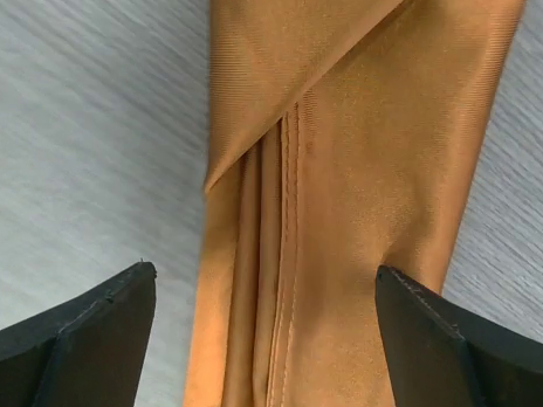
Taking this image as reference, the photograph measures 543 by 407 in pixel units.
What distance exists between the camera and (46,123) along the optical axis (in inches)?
5.80

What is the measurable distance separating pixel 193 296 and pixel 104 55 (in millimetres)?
89

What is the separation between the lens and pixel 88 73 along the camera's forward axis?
0.141 metres

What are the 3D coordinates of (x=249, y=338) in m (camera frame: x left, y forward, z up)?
(0.008, 0.161, -0.048)

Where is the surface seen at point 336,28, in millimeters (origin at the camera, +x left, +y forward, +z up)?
(-16, 115, 43)

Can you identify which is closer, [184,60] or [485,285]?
[184,60]

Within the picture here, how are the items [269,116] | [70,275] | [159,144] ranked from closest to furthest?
[269,116]
[159,144]
[70,275]

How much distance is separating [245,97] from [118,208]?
6.4cm

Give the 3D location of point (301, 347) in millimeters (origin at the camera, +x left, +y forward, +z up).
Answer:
(-10, 159, -51)

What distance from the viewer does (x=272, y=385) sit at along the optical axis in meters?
0.164

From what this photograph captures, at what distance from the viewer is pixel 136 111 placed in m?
0.145

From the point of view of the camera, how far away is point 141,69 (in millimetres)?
140

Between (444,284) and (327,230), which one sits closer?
(327,230)

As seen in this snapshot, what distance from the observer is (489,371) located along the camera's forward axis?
0.239 feet

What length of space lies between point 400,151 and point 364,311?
0.057 m

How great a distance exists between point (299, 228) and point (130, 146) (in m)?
0.061

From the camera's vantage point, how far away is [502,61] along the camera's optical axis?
0.124m

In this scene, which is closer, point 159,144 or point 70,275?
point 159,144

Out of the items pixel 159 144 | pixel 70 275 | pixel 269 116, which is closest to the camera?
pixel 269 116

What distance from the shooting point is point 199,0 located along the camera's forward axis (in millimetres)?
133

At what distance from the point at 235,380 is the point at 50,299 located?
0.078 meters

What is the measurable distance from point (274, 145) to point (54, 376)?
83 mm

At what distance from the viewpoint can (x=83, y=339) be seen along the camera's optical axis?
0.094m
